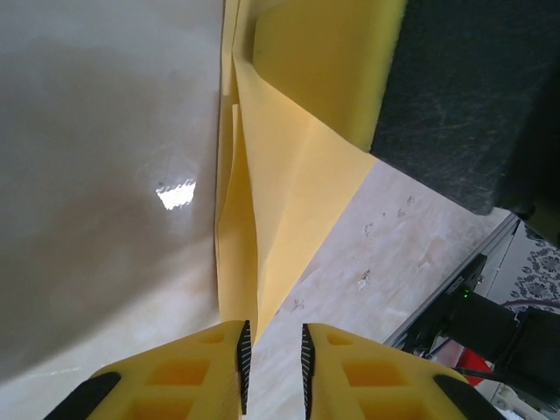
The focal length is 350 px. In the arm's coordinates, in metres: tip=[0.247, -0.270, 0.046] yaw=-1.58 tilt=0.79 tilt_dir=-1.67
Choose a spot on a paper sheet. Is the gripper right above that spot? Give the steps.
Paper sheet: at (290, 174)
Going straight down, the gripper lands at: (205, 280)
Offset right in the image ≈ 0.038 m
Offset up in the image ≈ 0.027 m
Image right, in the arm's axes = (cos(yaw), sin(yaw)) = (cos(-1.58), sin(-1.58)) = (-0.009, -1.000)
Image up, in the arm's axes = (-sin(yaw), cos(yaw)) = (1.000, -0.009)
Move = offset right · image right + offset up · image up = 0.038 · (-0.009, -1.000) + 0.027 · (1.000, -0.009) = (0.027, -0.038) m
Goal = tip + move = (0.247, -0.270) + (0.027, -0.038) = (0.274, -0.308) m
Length of the move = √(0.027² + (-0.038)²) = 0.047 m
Lined up (within 0.02 m)? 0.047 ≥ 0.02, so no
